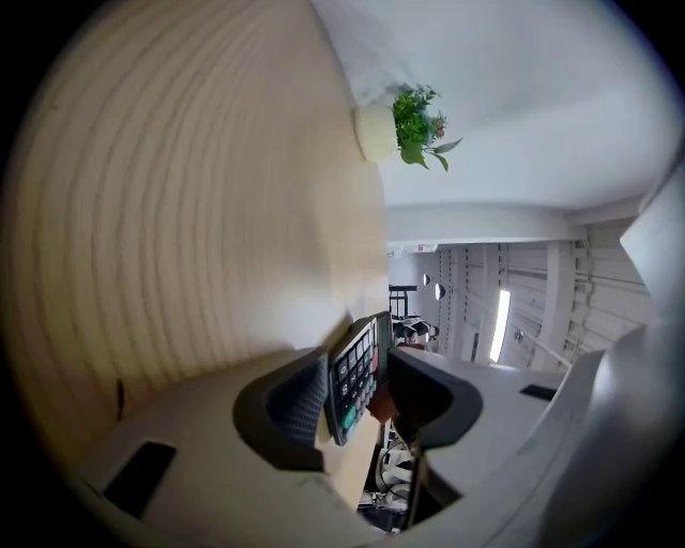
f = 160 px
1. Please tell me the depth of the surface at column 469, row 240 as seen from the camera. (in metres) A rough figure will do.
Its depth is about 1.21 m.
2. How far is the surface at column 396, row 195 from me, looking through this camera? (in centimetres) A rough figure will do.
Somewhere near 94 cm.
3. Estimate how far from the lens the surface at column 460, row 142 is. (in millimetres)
Maybe 408 mm.
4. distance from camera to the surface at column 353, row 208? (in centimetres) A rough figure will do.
The surface at column 353, row 208 sits about 24 cm away.
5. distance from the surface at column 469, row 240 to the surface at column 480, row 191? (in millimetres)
529 mm or so.
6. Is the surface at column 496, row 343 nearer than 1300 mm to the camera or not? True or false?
False.
